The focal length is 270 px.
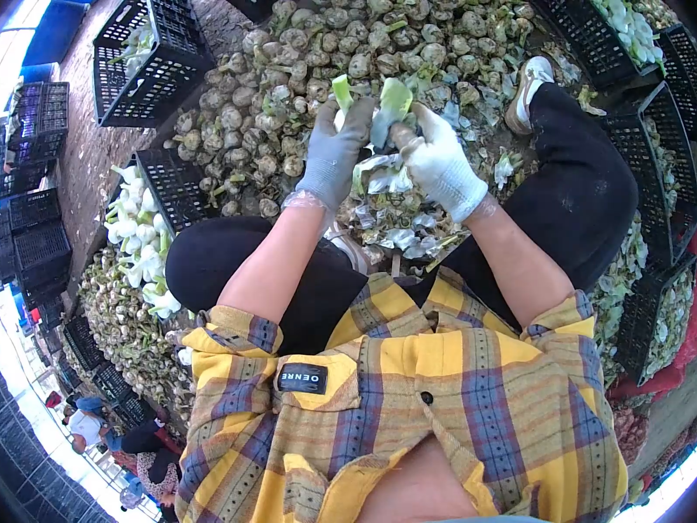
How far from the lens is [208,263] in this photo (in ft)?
0.97

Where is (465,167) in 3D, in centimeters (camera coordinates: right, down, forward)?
(11.6, -9.3, 23.7)

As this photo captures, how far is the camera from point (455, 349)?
223 mm

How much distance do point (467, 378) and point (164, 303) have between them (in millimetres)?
726

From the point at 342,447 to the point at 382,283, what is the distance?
0.25m

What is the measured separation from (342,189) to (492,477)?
0.30m

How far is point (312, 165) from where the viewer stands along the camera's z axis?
0.27m

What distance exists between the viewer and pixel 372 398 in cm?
20.2

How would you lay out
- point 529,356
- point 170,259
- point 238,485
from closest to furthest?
point 238,485, point 529,356, point 170,259

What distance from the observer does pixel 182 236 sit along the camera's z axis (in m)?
0.29

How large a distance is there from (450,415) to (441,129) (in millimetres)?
256

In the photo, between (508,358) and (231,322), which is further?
(231,322)

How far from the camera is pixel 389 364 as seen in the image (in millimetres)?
225

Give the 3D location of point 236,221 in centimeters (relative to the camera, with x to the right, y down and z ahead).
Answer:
(-13.4, -4.7, 29.9)

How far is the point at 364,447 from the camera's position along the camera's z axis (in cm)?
17.0

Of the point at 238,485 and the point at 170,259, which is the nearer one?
the point at 238,485

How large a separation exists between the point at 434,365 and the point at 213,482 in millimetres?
210

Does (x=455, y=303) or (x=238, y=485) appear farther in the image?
(x=455, y=303)

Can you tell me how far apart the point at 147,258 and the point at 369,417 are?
637 millimetres

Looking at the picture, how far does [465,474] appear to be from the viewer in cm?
12.2

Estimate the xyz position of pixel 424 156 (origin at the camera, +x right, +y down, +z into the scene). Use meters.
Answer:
(0.071, -0.098, 0.231)

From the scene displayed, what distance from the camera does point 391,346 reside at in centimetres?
24.7

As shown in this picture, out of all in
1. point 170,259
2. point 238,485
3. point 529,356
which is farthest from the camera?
point 170,259
